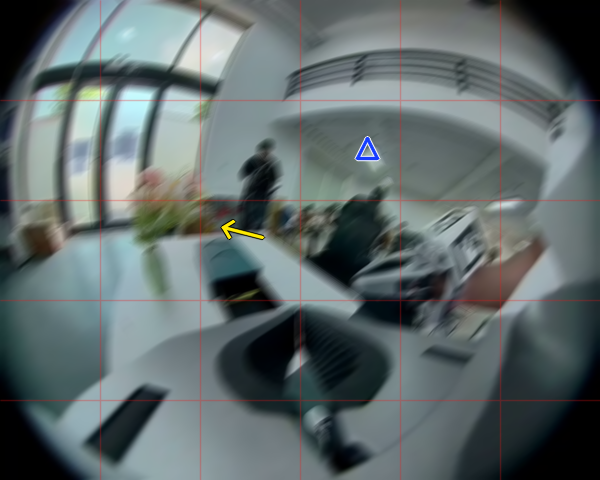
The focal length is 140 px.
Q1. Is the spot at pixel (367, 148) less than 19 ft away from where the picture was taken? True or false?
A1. True

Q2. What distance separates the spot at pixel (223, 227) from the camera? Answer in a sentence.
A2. The camera is 7 ft from the spot at pixel (223, 227).

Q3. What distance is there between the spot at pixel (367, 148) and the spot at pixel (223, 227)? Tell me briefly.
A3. Around 10 ft.

